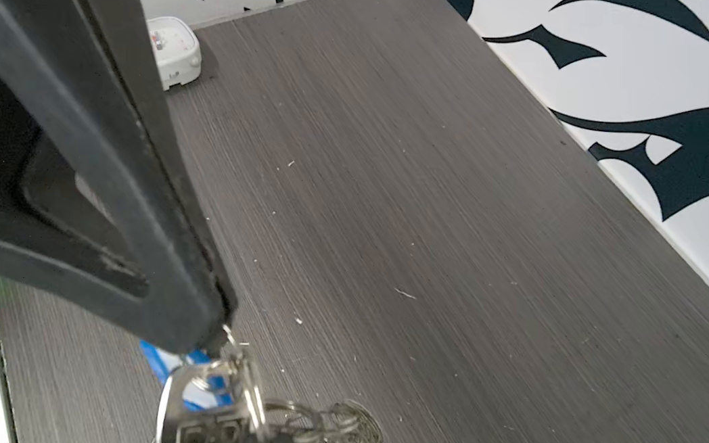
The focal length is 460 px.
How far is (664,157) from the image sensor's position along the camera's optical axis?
2.064 feet

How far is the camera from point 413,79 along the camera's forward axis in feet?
2.146

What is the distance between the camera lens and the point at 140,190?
3.20 inches

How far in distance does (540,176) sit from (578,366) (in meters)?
0.221

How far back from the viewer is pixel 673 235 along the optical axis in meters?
0.651

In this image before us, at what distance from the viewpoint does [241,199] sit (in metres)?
0.491

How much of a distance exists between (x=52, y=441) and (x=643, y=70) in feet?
2.384

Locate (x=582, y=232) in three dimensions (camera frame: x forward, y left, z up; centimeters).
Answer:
(59.9, -25.7, -1.0)

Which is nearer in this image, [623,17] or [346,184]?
[346,184]

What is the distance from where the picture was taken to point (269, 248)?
0.473 meters

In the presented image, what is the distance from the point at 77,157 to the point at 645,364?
587mm

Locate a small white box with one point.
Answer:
(173, 53)

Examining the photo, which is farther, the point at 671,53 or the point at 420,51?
the point at 420,51

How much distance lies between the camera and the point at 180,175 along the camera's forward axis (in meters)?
0.095

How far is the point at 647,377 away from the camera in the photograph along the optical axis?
1.736 feet

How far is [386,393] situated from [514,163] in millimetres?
334

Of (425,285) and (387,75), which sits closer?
(425,285)

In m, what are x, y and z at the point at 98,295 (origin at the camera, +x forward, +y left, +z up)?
(0.090, 0.056, -0.015)
